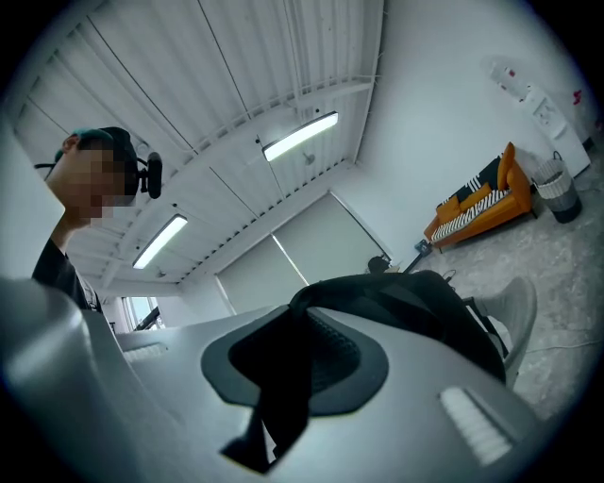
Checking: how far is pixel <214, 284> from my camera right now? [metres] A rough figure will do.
2.90 m
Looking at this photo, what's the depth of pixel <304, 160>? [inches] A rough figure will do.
97 in
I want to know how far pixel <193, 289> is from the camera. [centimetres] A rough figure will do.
291 cm
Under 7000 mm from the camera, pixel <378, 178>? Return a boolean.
true
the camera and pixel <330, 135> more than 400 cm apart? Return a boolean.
false
